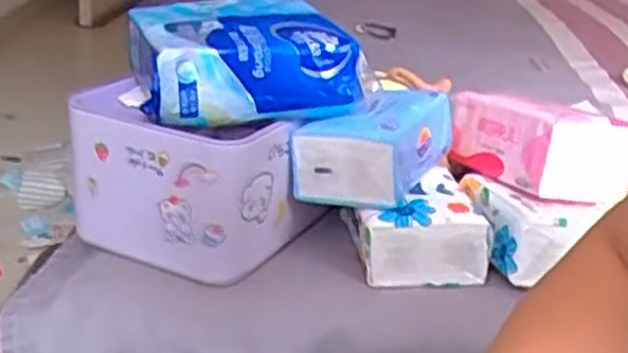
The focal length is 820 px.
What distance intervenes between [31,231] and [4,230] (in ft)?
0.18

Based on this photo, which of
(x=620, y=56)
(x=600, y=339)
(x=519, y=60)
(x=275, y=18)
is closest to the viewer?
(x=600, y=339)

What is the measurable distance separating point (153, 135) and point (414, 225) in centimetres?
20.4

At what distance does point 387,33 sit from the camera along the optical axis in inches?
54.01

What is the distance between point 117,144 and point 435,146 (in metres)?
0.26

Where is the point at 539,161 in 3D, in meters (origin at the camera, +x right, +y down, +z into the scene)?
(0.177, -0.012, 0.652)

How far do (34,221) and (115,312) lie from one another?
1.21 meters

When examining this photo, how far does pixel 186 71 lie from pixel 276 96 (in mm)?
73

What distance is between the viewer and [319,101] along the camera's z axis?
0.63 meters

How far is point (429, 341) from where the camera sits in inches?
24.31

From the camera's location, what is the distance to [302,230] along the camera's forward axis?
2.342 feet

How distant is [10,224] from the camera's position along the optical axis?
1.72 meters

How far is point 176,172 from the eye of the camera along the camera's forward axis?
23.40 inches

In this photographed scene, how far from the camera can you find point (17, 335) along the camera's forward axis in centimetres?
63.6

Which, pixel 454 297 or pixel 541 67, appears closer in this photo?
pixel 454 297

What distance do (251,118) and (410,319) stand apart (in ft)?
0.63

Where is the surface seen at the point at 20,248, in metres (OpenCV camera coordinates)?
(-0.586, 0.144, 1.618)

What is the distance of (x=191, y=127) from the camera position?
592 mm

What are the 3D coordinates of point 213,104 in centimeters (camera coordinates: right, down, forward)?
(-7.3, -5.2, 59.5)

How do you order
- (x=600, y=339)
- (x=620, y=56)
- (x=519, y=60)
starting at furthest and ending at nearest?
(x=620, y=56) → (x=519, y=60) → (x=600, y=339)

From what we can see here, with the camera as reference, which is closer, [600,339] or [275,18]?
[600,339]

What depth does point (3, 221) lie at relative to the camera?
5.641 feet

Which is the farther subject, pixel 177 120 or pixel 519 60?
pixel 519 60
